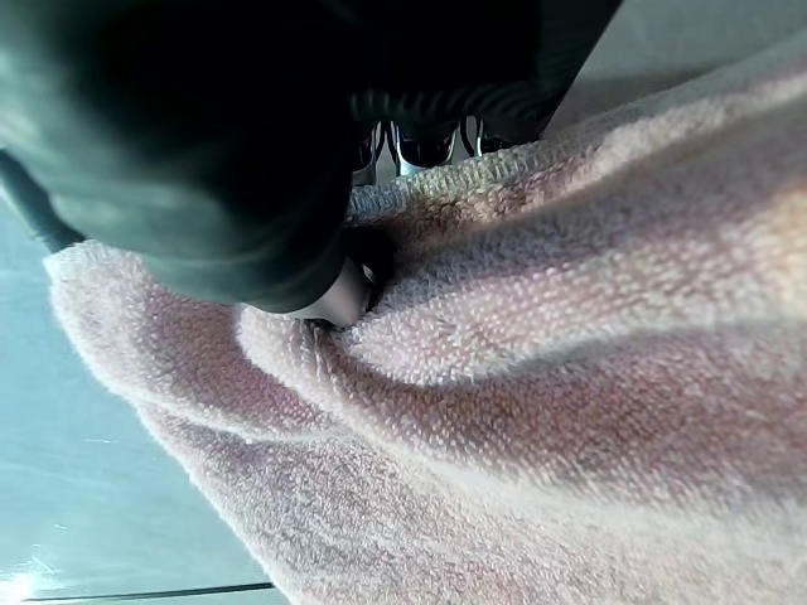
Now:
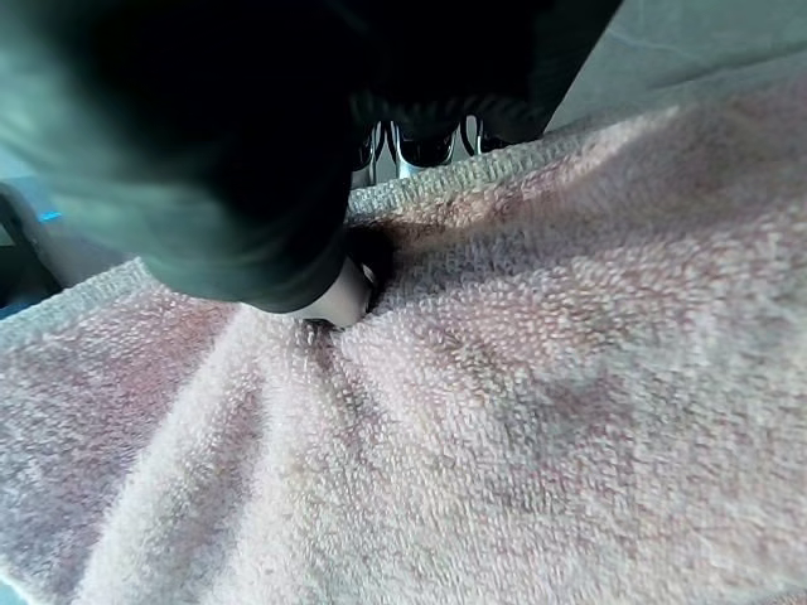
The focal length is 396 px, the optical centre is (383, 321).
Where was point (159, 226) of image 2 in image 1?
on the gripper
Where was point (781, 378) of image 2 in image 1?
out of view
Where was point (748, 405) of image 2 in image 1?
out of view
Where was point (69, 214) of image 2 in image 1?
on the gripper
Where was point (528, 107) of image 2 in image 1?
on the gripper
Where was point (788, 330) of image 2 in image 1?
out of view
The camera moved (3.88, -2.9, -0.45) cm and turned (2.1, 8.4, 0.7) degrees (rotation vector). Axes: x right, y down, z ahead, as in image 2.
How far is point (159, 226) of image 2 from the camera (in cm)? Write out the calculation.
Same point in image 1: it moves with the camera, so can't triangulate
Depth by eye: about 5.2 cm
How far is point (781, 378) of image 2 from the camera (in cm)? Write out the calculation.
Same point in image 1: out of view, so can't triangulate
Depth by eye: about 9.5 cm
